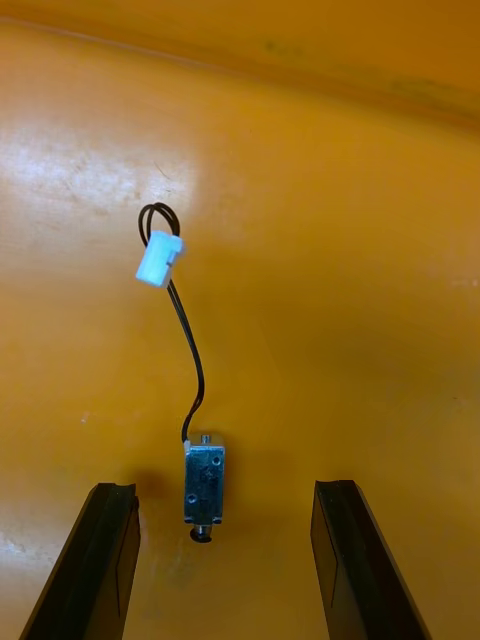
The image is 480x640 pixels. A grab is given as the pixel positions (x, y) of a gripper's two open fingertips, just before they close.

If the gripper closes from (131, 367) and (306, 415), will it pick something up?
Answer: No

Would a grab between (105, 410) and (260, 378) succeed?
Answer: No

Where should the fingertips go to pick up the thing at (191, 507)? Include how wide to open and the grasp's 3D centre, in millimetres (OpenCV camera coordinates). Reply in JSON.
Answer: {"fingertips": [[149, 483], [263, 483]], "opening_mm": 32, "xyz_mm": [-7, 48, 109]}

